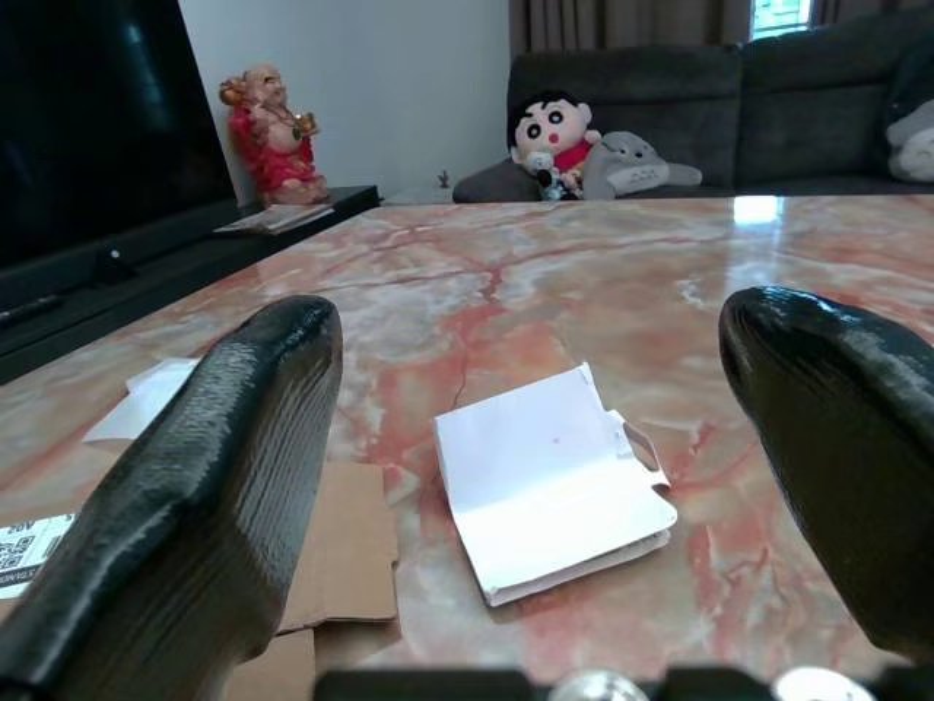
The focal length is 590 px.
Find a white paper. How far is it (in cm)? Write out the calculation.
Pixel: (547, 484)
Edge pixels: (453, 517), (651, 446)
Size in the image = √((651 - 453)² + (517 - 446)²) = 210 px
Physical size ≈ 10.6 cm
Distance from the camera = focal length × physical size / size in the image = 590 × 10.6 / 210 = 29.8 cm
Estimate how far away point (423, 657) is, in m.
0.216
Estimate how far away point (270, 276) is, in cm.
68.7
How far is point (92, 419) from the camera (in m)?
0.420
